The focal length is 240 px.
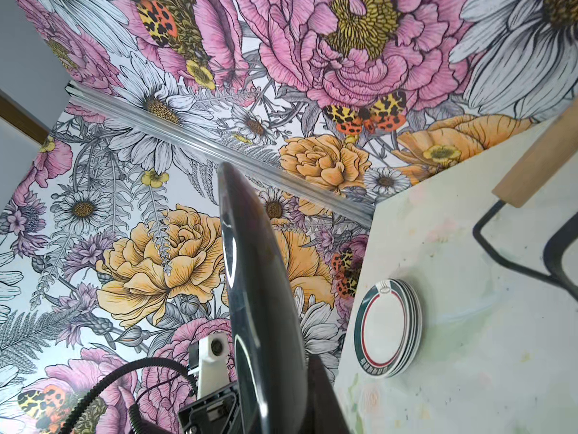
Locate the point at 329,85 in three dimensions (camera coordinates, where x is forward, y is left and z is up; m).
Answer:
(0.437, -0.072, 0.214)

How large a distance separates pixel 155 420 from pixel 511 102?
935 millimetres

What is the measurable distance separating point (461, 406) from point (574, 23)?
43.7cm

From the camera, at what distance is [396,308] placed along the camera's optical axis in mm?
463

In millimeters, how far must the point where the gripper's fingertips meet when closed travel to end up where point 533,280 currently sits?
358

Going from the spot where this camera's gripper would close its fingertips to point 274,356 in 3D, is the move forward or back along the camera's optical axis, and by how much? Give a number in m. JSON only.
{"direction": "back", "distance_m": 0.028}

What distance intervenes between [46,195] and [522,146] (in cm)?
102.8

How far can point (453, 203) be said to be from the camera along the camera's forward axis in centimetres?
45.5

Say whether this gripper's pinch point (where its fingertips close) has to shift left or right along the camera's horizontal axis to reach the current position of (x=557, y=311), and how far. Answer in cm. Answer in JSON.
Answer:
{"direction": "right", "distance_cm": 29.5}

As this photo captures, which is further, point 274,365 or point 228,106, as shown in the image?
point 228,106

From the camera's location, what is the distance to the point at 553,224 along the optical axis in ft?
0.947

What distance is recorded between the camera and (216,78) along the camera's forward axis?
1.710 ft

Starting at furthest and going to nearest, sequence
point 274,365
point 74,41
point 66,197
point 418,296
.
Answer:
point 66,197, point 74,41, point 418,296, point 274,365

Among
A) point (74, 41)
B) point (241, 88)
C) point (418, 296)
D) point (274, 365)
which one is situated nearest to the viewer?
point (274, 365)

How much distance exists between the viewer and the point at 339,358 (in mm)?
712

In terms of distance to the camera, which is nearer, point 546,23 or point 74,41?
point 546,23

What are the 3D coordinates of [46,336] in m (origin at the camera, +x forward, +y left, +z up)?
(0.586, 0.582, -0.268)

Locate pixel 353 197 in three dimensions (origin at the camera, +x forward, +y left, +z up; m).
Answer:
(0.788, -0.210, 0.055)

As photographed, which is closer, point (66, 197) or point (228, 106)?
point (228, 106)

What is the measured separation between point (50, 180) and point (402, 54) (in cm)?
85.6

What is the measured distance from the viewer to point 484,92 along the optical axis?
350 mm

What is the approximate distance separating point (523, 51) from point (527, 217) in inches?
7.59

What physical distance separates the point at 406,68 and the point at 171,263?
0.673m

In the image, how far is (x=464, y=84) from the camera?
0.350m

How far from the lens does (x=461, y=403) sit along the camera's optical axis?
0.310 m

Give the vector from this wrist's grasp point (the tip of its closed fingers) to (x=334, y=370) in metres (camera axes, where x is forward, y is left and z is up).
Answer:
(0.612, -0.135, -0.377)

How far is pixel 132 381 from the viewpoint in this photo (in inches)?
23.53
